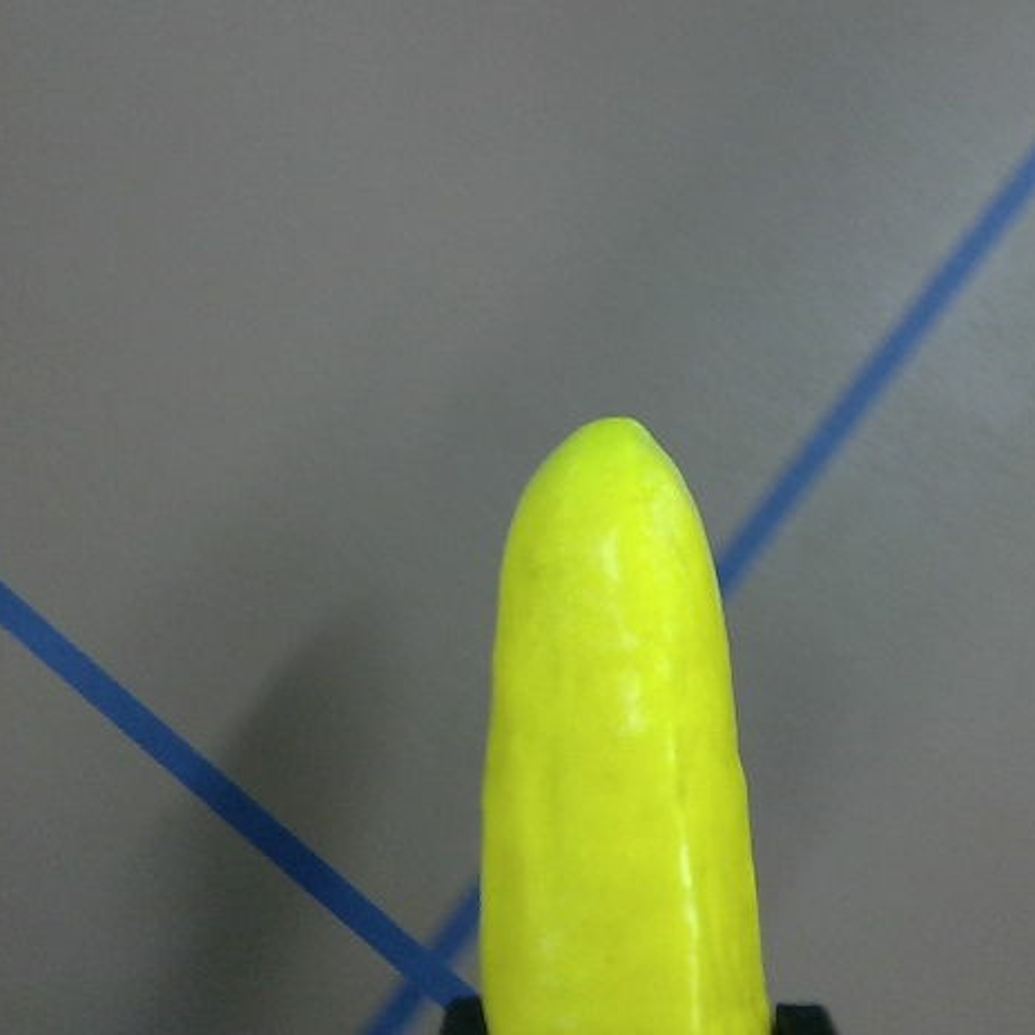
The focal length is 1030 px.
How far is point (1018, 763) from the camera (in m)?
0.337
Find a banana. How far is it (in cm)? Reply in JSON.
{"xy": [618, 866], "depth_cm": 14.3}
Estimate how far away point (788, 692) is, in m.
0.336
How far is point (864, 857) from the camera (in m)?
0.330
